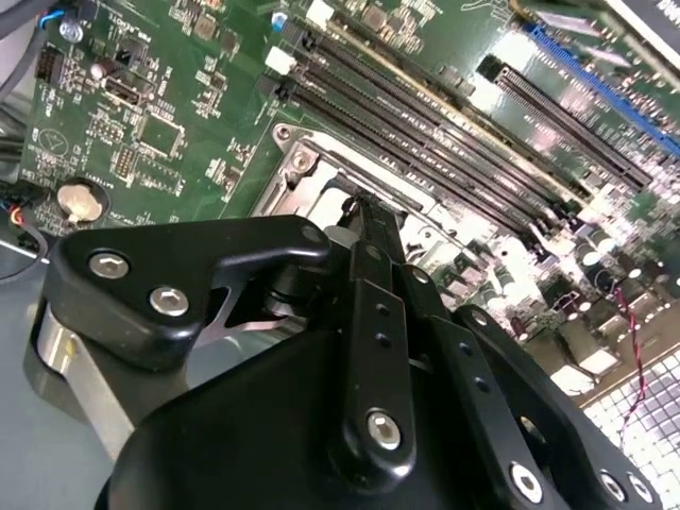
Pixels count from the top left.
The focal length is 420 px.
Input: Guess how far pixel (57, 312) is from the lens.
Output: 0.073 m
Input: Say the depth of pixel (113, 219).
Output: 0.209 m
Input: What distance is pixel (488, 275) from the camera at?
Output: 0.227 m
Input: Which one's further back, pixel (422, 455) or pixel (561, 171)?
Output: Pixel (561, 171)
Input: Where along the depth axis is pixel (581, 299), counting from the camera?
Output: 0.225 m
Input: is pixel (572, 84) further away than 0.071 m from cam
Yes or no?
Output: Yes
